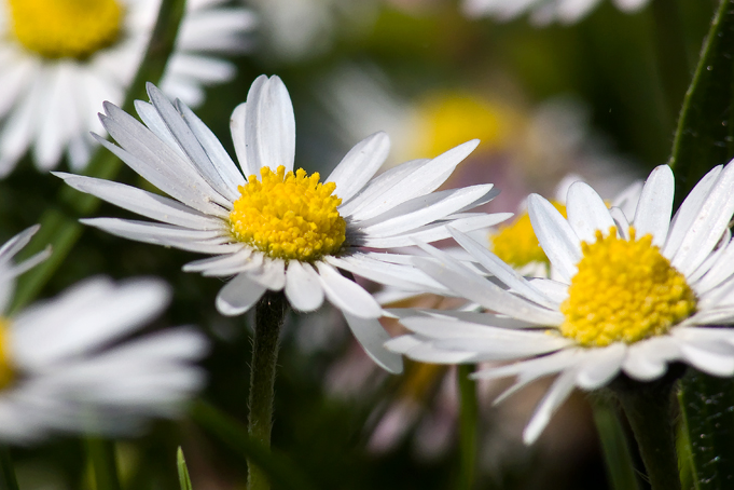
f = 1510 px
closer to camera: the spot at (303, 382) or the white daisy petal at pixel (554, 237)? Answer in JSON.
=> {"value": "white daisy petal at pixel (554, 237)"}
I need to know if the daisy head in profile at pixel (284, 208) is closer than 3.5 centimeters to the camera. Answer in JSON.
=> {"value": false}
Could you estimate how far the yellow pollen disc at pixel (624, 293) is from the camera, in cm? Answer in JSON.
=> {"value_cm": 8}
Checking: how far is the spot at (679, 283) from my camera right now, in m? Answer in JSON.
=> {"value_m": 0.08}
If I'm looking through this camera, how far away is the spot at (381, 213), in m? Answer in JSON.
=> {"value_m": 0.09}
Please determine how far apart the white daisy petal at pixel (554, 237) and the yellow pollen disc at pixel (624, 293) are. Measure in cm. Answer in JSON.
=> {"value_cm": 1}
